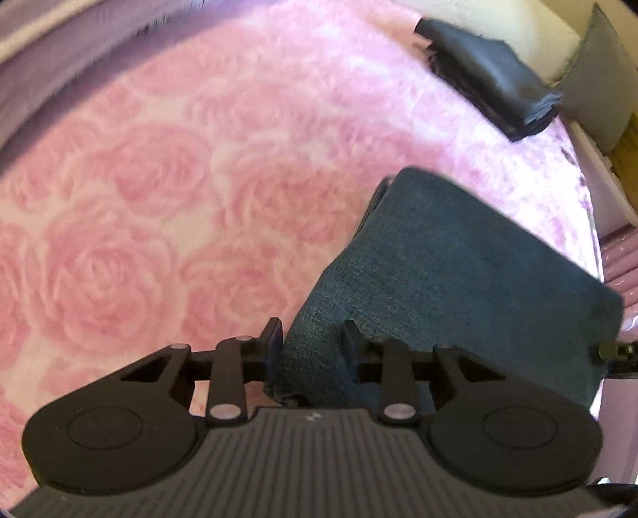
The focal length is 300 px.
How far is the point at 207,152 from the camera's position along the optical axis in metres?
0.266

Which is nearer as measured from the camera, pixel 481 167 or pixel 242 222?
pixel 242 222

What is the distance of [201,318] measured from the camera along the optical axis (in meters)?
0.208

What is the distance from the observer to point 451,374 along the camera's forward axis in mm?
73

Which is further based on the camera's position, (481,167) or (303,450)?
(481,167)

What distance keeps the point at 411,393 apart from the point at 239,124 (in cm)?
30.1

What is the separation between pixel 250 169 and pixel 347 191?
0.093 meters

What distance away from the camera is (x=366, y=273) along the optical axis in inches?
6.61

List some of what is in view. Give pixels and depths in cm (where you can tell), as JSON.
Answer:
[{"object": "pink rose bedspread", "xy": [159, 219], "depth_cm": 23.2}, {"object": "folded dark blue denim garment", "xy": [458, 279]}, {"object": "grey cushion", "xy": [598, 75]}]

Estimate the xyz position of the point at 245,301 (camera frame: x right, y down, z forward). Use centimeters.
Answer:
(-5.2, 3.1, 21.9)

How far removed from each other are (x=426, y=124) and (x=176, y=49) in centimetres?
38.2

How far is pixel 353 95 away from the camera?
336mm

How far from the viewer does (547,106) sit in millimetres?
378

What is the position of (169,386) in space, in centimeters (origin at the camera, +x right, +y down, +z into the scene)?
(-3.9, 3.4, 6.8)

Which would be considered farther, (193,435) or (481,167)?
(481,167)

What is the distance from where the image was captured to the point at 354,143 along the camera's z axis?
300 millimetres

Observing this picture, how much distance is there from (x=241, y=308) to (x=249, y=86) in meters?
0.267

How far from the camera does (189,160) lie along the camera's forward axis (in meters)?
0.259
